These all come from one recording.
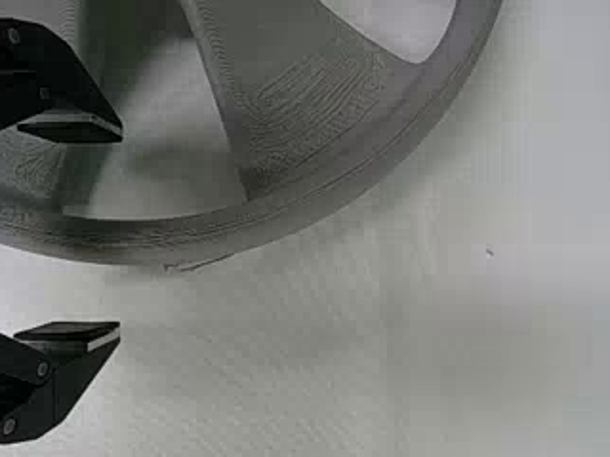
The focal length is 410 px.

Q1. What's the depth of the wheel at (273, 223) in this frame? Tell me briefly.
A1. Depth: 14.6 centimetres.

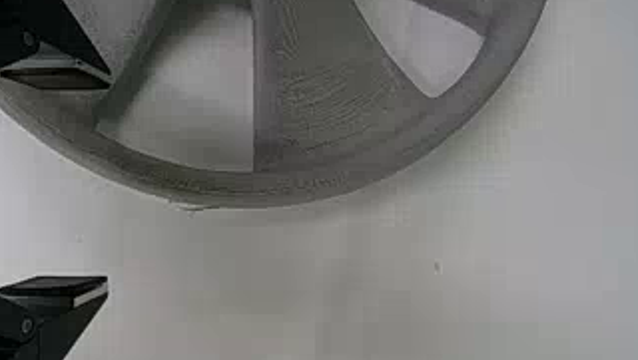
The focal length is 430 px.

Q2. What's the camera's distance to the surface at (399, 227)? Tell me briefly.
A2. Looks like 23.7 centimetres.

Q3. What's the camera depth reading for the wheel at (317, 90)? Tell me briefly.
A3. It's roughly 22.6 centimetres from the lens.

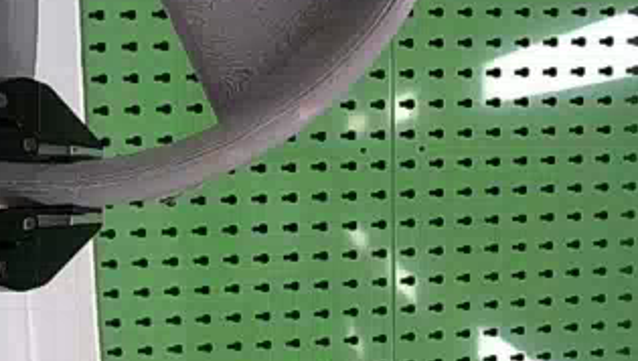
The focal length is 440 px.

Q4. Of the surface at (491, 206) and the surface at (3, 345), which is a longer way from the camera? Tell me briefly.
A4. I'd go with the surface at (491, 206).

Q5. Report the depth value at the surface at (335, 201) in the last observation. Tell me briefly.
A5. Roughly 73.2 centimetres.

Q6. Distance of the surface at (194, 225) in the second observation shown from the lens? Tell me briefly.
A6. The depth is 22.5 centimetres.

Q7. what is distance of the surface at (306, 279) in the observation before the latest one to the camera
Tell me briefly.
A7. I'd estimate 23.2 centimetres.

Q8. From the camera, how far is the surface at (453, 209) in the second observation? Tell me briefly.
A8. Maybe 24.1 centimetres.

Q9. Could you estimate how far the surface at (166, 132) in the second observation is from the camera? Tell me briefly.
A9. The camera is 22.1 centimetres from the surface at (166, 132) in the second observation.

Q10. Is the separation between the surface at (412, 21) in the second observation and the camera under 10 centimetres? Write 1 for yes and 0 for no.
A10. 0

